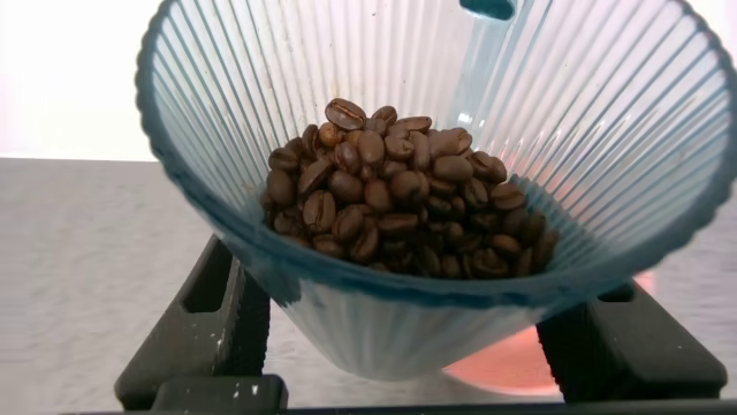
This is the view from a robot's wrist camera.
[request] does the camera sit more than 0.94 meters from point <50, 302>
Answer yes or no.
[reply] No
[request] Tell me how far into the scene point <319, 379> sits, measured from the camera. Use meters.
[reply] 0.285 meters
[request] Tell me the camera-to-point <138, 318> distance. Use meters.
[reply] 0.362 meters
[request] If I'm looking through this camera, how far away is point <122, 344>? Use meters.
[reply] 0.349 meters
